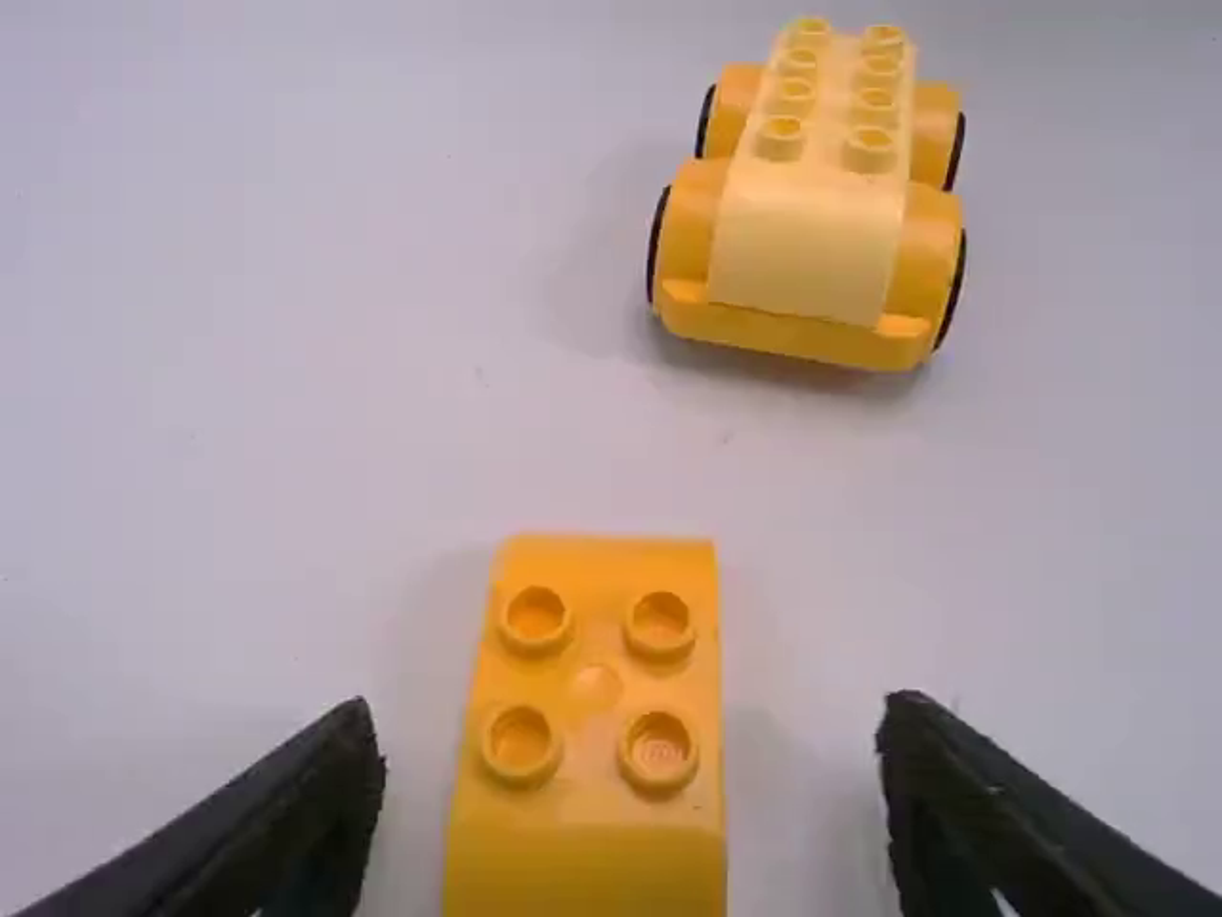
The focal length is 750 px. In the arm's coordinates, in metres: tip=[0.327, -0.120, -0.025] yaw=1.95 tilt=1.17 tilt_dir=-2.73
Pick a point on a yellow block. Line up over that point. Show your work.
Yellow block: at (587, 812)
Going straight down, the gripper lands at: (631, 736)
Offset right in the image ~ -0.005 m
Offset up in the image ~ -0.011 m
Image right, in the arm's axes = (cos(yaw), sin(yaw)) = (cos(1.95), sin(1.95)) = (-0.370, 0.929)
Image up, in the arm's axes = (-sin(yaw), cos(yaw)) = (-0.929, -0.370)
Move = offset right * image right + offset up * image up = -0.005 * (-0.370, 0.929) + (-0.011) * (-0.929, -0.370) = (0.012, -0.001) m
Target = tip + move = (0.327, -0.120) + (0.012, -0.001) = (0.339, -0.121) m
Distance to move = sqrt(0.012**2 + (-0.001)**2) = 0.012 m
Lined up before the move (within 0.02 m)? 0.012 < 0.02, so yes
